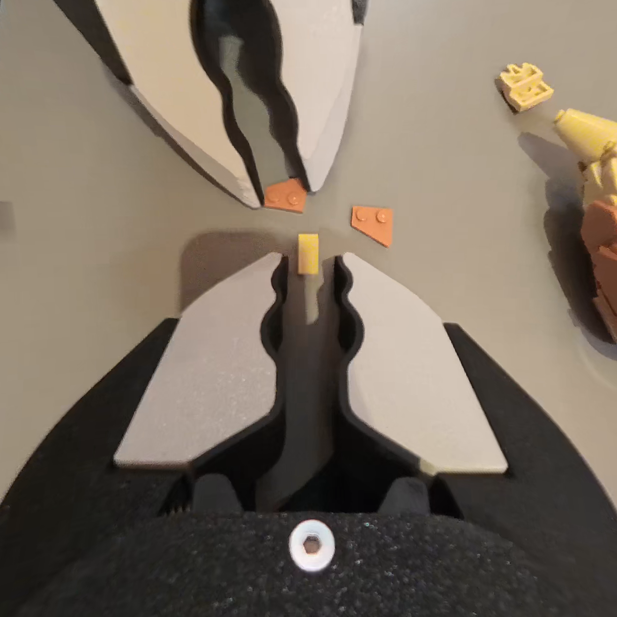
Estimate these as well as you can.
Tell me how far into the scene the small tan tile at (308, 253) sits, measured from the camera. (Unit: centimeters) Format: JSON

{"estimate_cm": 14.4}

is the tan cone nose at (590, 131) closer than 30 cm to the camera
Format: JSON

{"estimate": true}

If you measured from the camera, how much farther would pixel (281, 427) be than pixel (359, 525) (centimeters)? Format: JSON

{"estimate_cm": 2.4}

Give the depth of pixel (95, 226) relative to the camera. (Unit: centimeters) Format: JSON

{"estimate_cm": 14.8}

